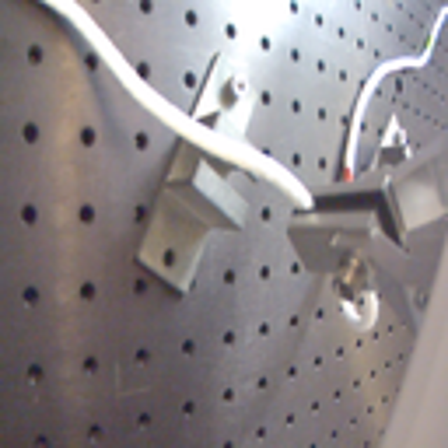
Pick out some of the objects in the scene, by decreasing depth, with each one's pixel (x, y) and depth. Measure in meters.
white cable: [404, 64]; 0.278 m
metal bracket: [393, 148]; 0.254 m
metal screw: [239, 89]; 0.180 m
metal bracket: [197, 197]; 0.152 m
white cable: [225, 148]; 0.130 m

